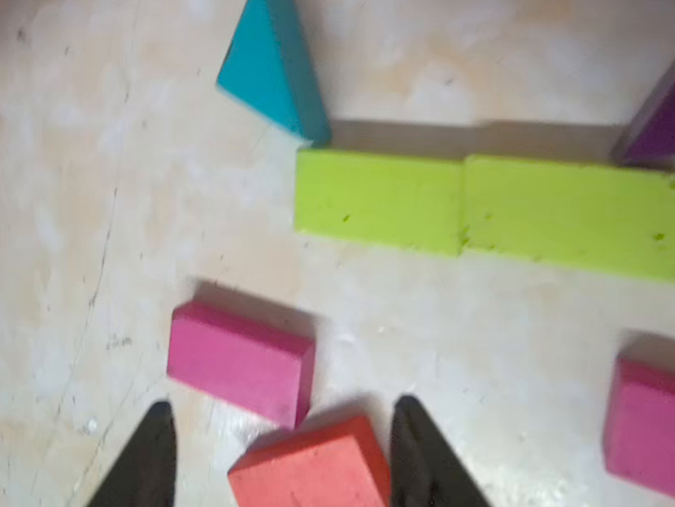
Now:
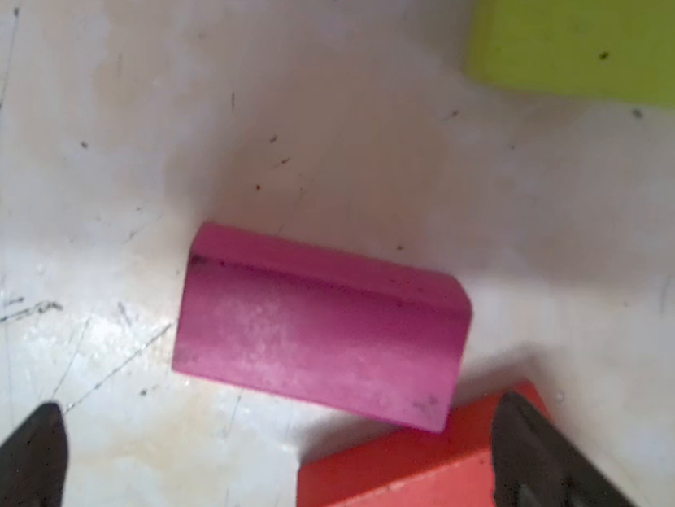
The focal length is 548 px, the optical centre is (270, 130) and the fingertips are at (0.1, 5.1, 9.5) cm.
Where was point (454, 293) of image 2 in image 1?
[304, 347]
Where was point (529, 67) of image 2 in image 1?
[312, 222]
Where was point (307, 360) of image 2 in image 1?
[224, 377]
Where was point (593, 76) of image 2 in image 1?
[343, 228]
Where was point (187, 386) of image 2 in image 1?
[187, 395]
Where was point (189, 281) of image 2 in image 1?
[171, 329]
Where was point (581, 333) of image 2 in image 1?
[391, 385]
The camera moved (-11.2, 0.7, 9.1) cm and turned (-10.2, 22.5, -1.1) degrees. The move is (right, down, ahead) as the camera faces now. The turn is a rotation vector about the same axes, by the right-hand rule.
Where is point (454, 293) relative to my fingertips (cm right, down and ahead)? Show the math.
In image 1: (304, 347)
Lens distortion: small
With the camera's turn undone = (304, 347) rotated by (10.2, -22.5, 1.1) degrees = (82, 247)
Shift in x = 82 - 454 = -372 px
Pixels from centre = 82 - 270 = -188 px
Depth = (focal length * move right - pixels from centre * move ahead) / shift = (548 * (-11.2) - (-188) * 9.1) / (-372) = (-6137.6 - (-1710.8)) / (-372) = -4426.8 / (-372) = 11.9 cm
Right of the camera: about 4.0 cm
Down from the camera: about 3.3 cm
From the fingertips = (right, down, depth) - fingertips = (4.0, 3.3, 11.9) - (0.1, 5.1, 9.5) = (3.9, -1.8, 2.4) cm
Between the fingers? no
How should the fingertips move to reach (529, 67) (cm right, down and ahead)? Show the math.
In image 1: (312, 222)
Lens distortion: small
With the camera's turn undone = (312, 222) rotated by (10.2, -22.5, 1.1) degrees = (90, 123)
Shift in x = 90 - 529 = -439 px
Pixels from centre = 90 - 270 = -180 px
Depth = (focal length * move right - pixels from centre * move ahead) / shift = (548 * (-11.2) - (-180) * 9.1) / (-439) = (-6137.6 - (-1638)) / (-439) = -4499.6 / (-439) = 10.2 cm
Right of the camera = (x - centre x) * depth / focal length = (529 - 270) * 10.2 / 548 = 4.8 cm
Down from the camera = (y - centre y) * depth / focal length = (67 - 130) * 10.2 / 548 = -1.2 cm
From the fingertips = (right, down, depth) - fingertips = (4.8, -1.2, 10.2) - (0.1, 5.1, 9.5) = (4.7, -6.3, 0.7) cm
Between the fingers? no
